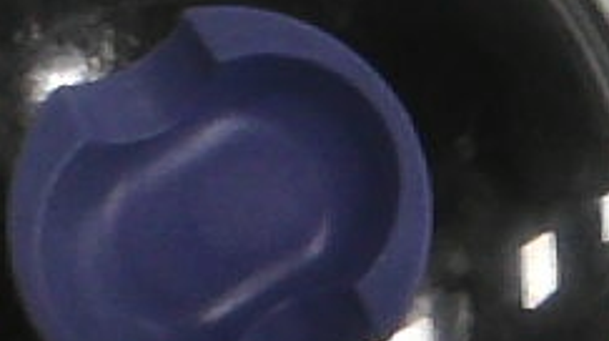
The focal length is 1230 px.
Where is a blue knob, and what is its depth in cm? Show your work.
Pixel: (219, 221)
Edge pixels: (41, 335), (394, 97)
Apparent span = sqrt((394 - 41)**2 + (335 - 97)**2) = 426 px
Physical span ~ 6.2 cm
Depth = focal length * physical span / apparent span = 1230 * 6.2 / 426 = 17.9 cm
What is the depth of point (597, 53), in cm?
23.7
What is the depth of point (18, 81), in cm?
22.2
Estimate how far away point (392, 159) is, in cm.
18.4
